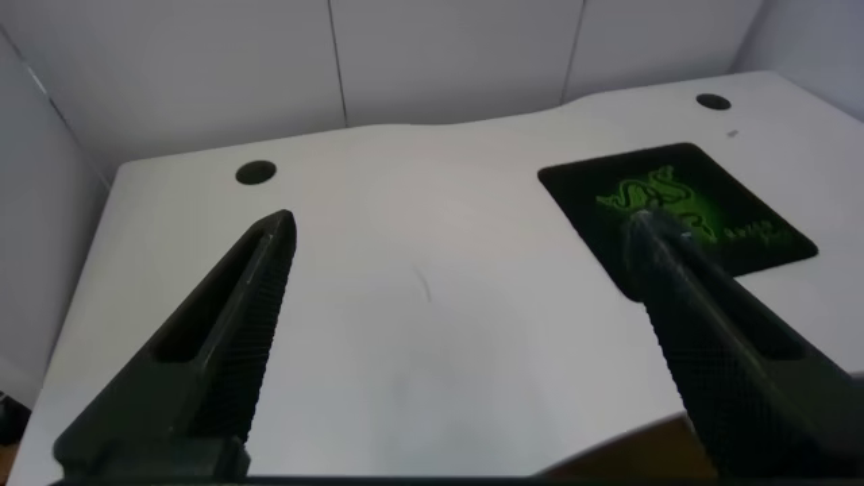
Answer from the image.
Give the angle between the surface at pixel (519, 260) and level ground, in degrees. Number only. 0
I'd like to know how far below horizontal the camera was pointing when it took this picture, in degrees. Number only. 47
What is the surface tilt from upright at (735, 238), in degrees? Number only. 90
